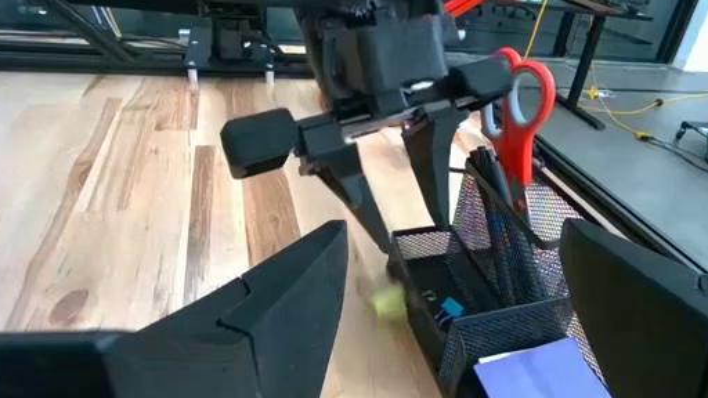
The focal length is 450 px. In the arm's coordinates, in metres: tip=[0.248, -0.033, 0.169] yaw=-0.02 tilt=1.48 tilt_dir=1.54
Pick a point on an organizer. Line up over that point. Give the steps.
Organizer: at (486, 263)
Spot straight below the gripper: below the picture
Error right in the picture ~ 0.060 m
Error up in the picture ~ 0.179 m
Picture right, in the arm's axes = (cos(yaw), sin(yaw)) = (cos(-0.02), sin(-0.02)) = (1.000, -0.020)
Picture up, in the arm's axes = (-sin(yaw), cos(yaw)) = (0.020, 1.000)
Move = error right * picture right + error up * picture up = 0.060 * (1.000, -0.020) + 0.179 * (0.020, 1.000) = (0.064, 0.178) m
New position = tip + move = (0.248, -0.033) + (0.064, 0.178) = (0.312, 0.145) m
Length of the move = sqrt(0.064**2 + 0.178**2) = 0.189 m
Lined up before moving (within 0.02 m)? 0.189 >= 0.02, so no
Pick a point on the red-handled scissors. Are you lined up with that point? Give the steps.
Red-handled scissors: at (510, 137)
Spot straight below the gripper: below the picture
Error right in the picture ~ 0.064 m
Error up in the picture ~ 0.211 m
Picture right, in the arm's axes = (cos(yaw), sin(yaw)) = (cos(-0.02), sin(-0.02)) = (1.000, -0.020)
Picture up, in the arm's axes = (-sin(yaw), cos(yaw)) = (0.020, 1.000)
Move = error right * picture right + error up * picture up = 0.064 * (1.000, -0.020) + 0.211 * (0.020, 1.000) = (0.068, 0.210) m
New position = tip + move = (0.248, -0.033) + (0.068, 0.210) = (0.316, 0.177) m
Length of the move = sqrt(0.068**2 + 0.210**2) = 0.221 m
Lined up (within 0.02 m)? 0.221 >= 0.02, so no
